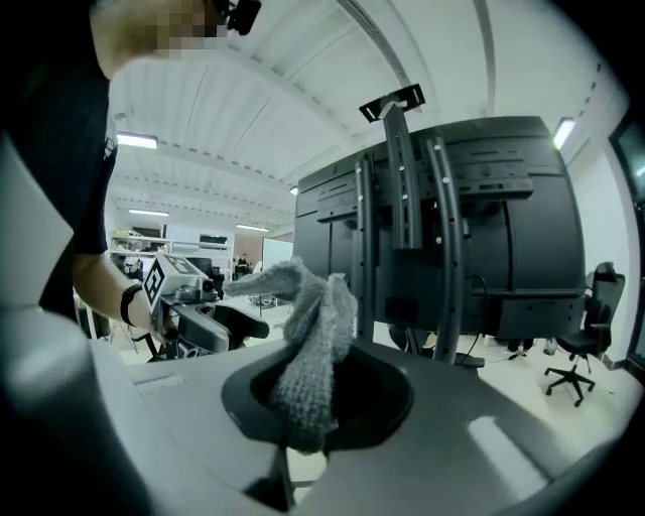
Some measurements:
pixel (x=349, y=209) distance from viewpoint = 0.50 metres.
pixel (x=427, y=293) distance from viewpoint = 0.37 metres.
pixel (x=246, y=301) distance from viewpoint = 4.10 metres.
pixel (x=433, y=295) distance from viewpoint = 0.36 metres.
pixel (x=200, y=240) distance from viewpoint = 4.19 metres.
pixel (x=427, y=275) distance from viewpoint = 0.37 metres.
